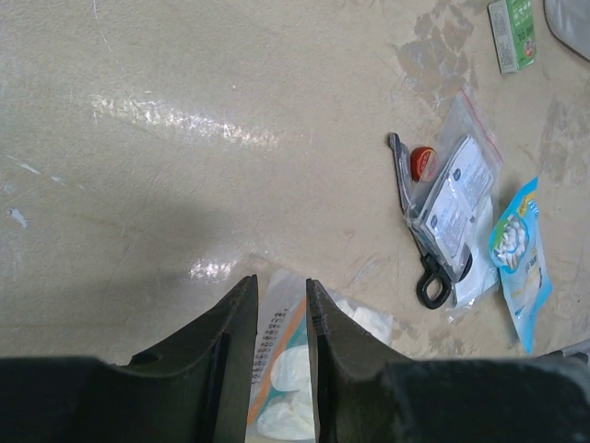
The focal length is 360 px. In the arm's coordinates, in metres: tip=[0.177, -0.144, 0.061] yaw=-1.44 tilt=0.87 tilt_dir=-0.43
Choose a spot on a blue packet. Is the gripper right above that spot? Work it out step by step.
Blue packet: pixel (514, 242)
Where the gripper would land: (232, 259)
Error right in the picture ≈ 0.267 m
Error up in the picture ≈ -0.013 m (measured parallel to the ground, though from here the point appears above the landing spot)
Picture right, in the arm's axes = (cos(yaw), sin(yaw)) = (cos(-1.44), sin(-1.44)) = (0.130, -0.991)
Picture up, in the arm's axes = (-sin(yaw), cos(yaw)) = (0.991, 0.130)
Move = error right * picture right + error up * picture up = 0.267 * (0.130, -0.991) + (-0.013) * (0.991, 0.130) = (0.022, -0.266) m
Target = tip + move = (0.177, -0.144) + (0.022, -0.266) = (0.199, -0.410) m
Distance to move = sqrt(0.022^2 + (-0.266)^2) = 0.267 m
Lined up (within 0.02 m)? 0.267 >= 0.02, so no
